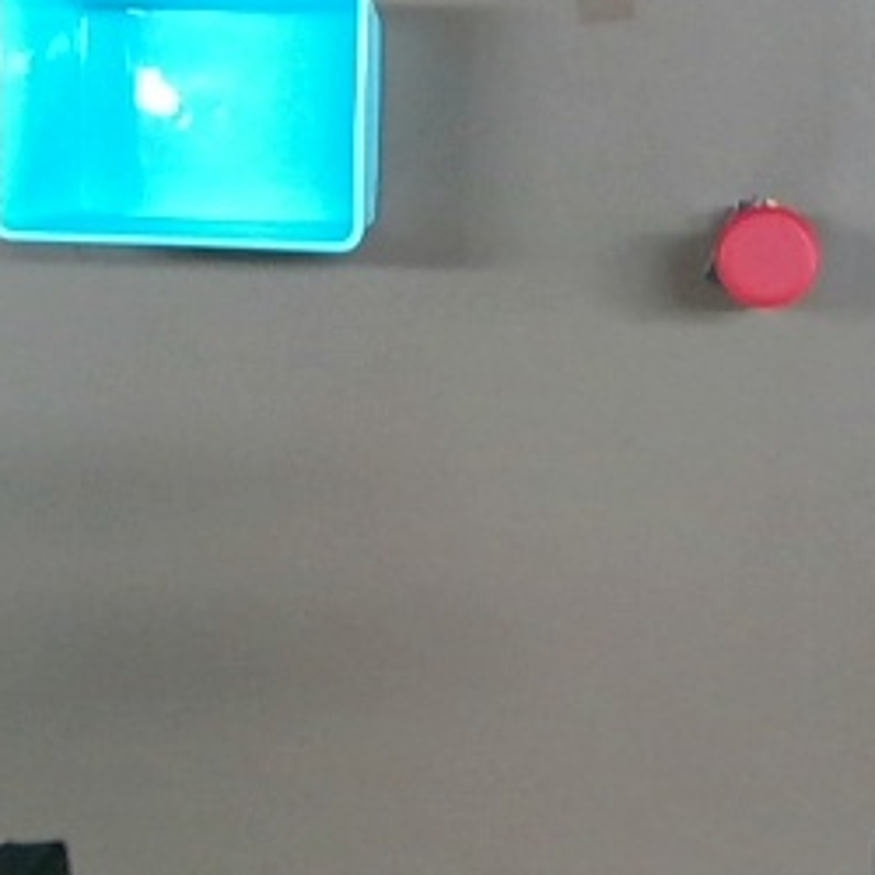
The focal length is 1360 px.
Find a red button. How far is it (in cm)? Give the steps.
Location: (771, 250)
Endpoints: (715, 255), (817, 255)
Apparent span = 817 - 715 = 102 px
Actual span ≈ 3.8 cm
Depth = focal length * actual span / apparent span = 1360 * 3.8 / 102 = 50.7 cm
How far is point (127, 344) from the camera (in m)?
0.589
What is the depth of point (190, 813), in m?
0.605
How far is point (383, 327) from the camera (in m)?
0.586
